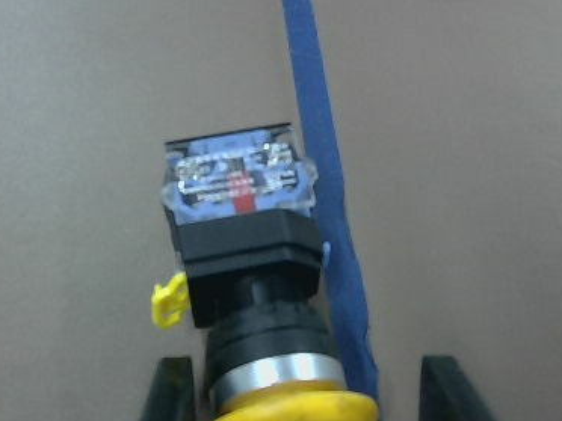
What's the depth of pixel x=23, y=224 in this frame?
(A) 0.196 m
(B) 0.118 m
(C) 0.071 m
A
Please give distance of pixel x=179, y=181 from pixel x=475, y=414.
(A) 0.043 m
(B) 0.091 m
B
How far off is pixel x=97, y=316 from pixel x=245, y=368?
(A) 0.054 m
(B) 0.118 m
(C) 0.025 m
A
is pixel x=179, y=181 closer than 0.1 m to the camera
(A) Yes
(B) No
B
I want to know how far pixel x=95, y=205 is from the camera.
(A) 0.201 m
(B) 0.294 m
A
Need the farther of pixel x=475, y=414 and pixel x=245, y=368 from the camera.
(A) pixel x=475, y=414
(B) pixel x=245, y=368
B
